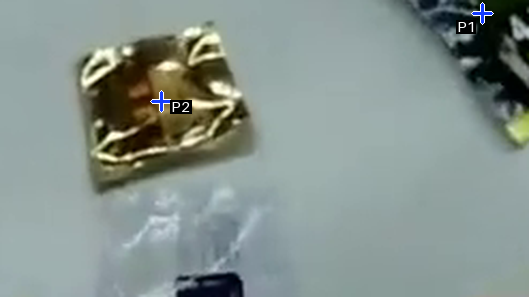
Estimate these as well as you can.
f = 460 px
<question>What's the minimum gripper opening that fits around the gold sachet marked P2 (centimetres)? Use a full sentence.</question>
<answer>A grasp on the gold sachet marked P2 requires a jaw opening of about 6.2 cm.</answer>
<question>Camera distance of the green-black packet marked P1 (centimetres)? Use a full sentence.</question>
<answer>From the viewpoint of this photo, the green-black packet marked P1 is 19.6 cm away.</answer>
